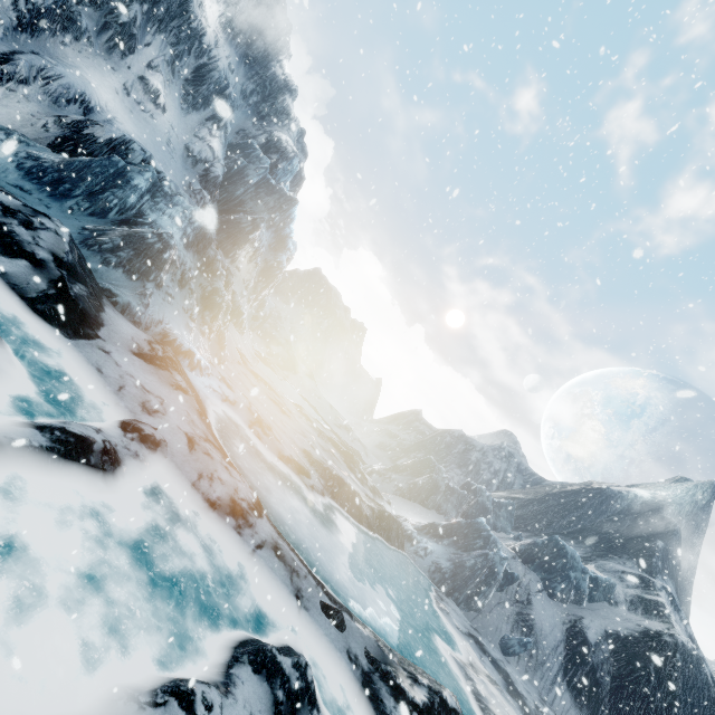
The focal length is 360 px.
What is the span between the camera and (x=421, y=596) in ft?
66.3

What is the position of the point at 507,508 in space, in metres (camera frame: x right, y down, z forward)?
(19.62, 19.77, 46.69)

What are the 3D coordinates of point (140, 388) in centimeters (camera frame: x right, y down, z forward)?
(-559, 79, 920)

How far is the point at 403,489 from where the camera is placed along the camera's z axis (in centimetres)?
4066

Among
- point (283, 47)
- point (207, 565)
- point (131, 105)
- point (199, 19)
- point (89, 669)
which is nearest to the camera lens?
point (89, 669)

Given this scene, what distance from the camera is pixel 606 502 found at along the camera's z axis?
48.1 m

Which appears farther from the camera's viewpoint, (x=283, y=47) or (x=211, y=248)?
(x=283, y=47)

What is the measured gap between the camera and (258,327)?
41.0 m

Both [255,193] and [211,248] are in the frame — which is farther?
[255,193]

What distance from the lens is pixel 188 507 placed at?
24.8ft

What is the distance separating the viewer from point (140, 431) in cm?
778

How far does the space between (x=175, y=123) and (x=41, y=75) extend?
12348 mm

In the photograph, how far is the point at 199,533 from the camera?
731 centimetres

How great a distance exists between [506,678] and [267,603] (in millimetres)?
18741

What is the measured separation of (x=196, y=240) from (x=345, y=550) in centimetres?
1651

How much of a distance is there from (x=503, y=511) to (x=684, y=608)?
75.3ft

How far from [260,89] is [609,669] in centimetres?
5850

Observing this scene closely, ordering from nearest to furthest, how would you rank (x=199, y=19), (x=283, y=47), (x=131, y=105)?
(x=131, y=105)
(x=199, y=19)
(x=283, y=47)

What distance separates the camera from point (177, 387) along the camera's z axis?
11.0 metres

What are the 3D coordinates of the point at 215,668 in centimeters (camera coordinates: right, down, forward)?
(-199, 434, 498)

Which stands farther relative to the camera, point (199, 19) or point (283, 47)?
point (283, 47)

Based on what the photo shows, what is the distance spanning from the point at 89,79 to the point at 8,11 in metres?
4.37

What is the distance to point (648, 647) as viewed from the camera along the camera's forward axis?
26516 mm
